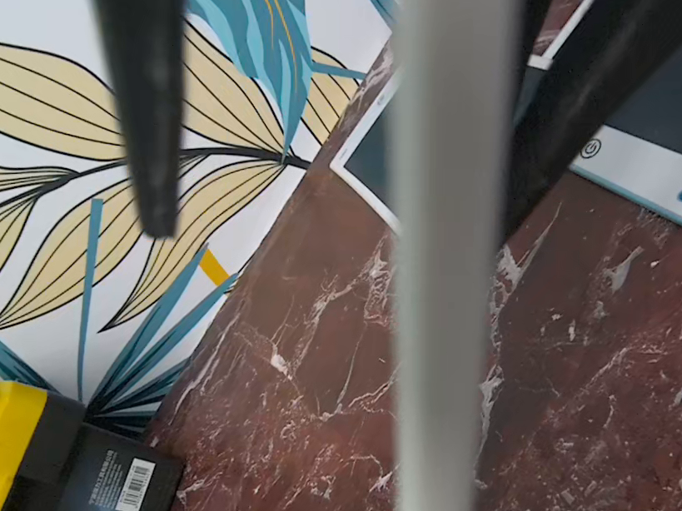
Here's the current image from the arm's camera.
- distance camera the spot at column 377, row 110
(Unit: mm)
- around 562 mm
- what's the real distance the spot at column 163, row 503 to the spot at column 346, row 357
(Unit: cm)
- around 23 cm
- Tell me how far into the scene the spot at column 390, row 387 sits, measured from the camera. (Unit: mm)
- around 369 mm
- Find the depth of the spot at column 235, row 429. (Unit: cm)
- around 49 cm
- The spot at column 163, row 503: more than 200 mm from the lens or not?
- yes
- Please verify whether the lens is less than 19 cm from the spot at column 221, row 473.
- no
